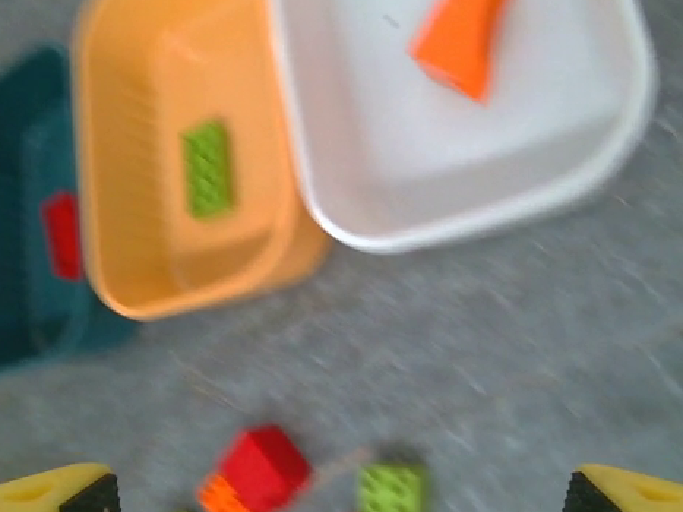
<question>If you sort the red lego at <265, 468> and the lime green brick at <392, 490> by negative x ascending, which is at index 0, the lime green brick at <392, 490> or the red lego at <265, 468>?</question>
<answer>the lime green brick</answer>
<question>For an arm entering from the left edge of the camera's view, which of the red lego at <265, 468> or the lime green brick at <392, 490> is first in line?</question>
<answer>the red lego</answer>
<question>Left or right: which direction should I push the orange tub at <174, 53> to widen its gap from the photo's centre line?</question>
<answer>left</answer>
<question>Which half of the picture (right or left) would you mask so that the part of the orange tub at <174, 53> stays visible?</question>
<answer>right</answer>
